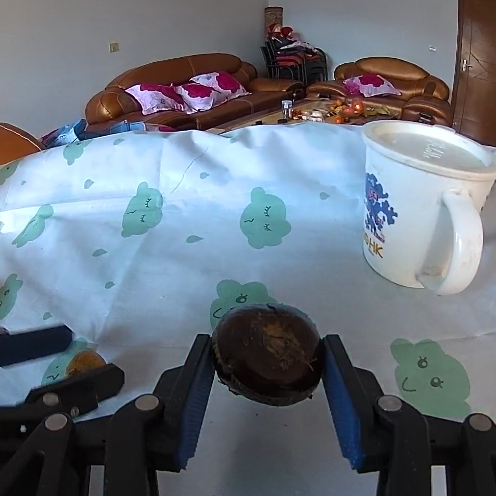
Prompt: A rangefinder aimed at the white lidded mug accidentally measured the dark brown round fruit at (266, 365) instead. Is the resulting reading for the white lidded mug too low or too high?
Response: too low

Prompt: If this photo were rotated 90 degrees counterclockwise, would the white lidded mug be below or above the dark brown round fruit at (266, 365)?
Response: above

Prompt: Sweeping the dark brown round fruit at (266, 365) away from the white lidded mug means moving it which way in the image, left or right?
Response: left

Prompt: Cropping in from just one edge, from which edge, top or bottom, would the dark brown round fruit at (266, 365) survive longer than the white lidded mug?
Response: top

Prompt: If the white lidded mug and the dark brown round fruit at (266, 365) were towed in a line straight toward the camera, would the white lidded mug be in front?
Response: no

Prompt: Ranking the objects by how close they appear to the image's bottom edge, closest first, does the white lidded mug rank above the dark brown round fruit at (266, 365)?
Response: no

